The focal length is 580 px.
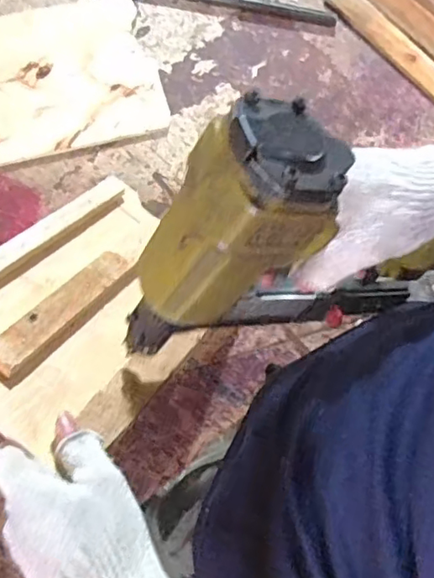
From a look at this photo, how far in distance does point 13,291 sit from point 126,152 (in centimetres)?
23.1

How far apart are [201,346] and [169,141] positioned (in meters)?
0.235

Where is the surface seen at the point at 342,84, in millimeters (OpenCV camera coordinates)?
(150, -245, 698)

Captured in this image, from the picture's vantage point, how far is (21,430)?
419 mm

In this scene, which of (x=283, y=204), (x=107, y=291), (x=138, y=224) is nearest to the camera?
(x=283, y=204)

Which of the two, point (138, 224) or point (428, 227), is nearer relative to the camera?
point (428, 227)

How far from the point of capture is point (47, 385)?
1.476 ft

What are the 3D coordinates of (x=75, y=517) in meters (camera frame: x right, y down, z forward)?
(-0.088, 0.142, 0.368)

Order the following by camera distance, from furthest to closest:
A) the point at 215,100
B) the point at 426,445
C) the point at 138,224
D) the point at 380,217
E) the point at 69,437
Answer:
the point at 215,100 → the point at 138,224 → the point at 69,437 → the point at 380,217 → the point at 426,445

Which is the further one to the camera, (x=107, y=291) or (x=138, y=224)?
(x=138, y=224)

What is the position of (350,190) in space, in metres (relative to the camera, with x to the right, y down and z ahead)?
(0.081, -0.061, 0.360)

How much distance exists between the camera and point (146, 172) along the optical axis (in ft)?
2.096

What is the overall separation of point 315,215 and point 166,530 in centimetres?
39.4

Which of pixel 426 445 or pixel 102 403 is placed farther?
pixel 102 403

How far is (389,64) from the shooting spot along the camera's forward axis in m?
0.700

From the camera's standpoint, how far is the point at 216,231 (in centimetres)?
30.7

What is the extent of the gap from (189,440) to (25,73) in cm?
43.7

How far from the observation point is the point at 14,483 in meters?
0.386

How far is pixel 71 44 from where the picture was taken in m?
0.652

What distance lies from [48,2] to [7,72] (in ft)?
0.388

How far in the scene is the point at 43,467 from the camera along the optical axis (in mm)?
398

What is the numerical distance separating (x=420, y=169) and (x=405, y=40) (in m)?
0.428

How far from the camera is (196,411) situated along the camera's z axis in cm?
58.6
